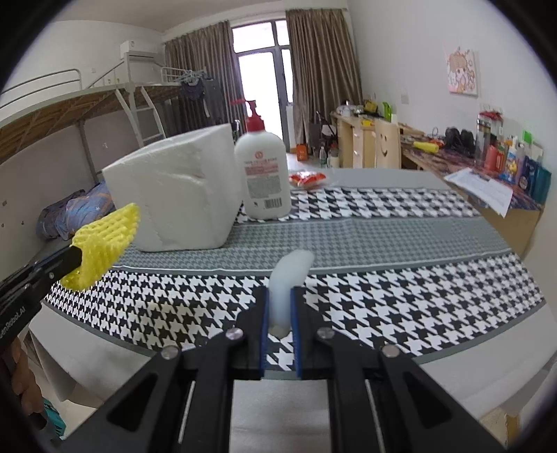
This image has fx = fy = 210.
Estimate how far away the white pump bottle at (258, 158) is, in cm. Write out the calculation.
Real size ≈ 7.6 cm
Edge pixels: (236, 161), (286, 156)
Apparent size = √((286 - 236)² + (161 - 156)²) = 50 px
Depth = focal length · real size / apparent size = 210 · 7.6 / 50 = 31.9 cm
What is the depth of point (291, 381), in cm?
14.7
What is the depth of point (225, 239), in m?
0.314
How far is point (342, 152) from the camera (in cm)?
240.0
